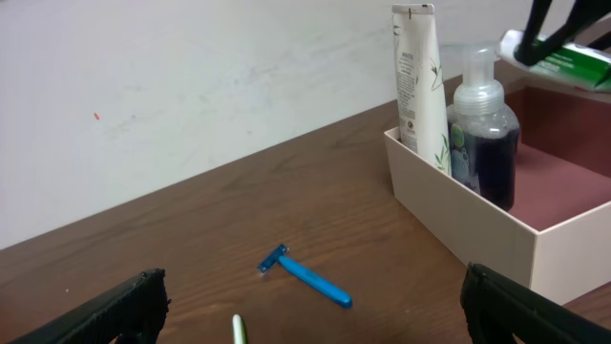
To keep clear of the tube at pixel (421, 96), should the operator jog the gripper to the right or left, as seen in the camera image? -> left
Quick one, camera's view: which side of the tube is closer to the gripper, left or right? -> left
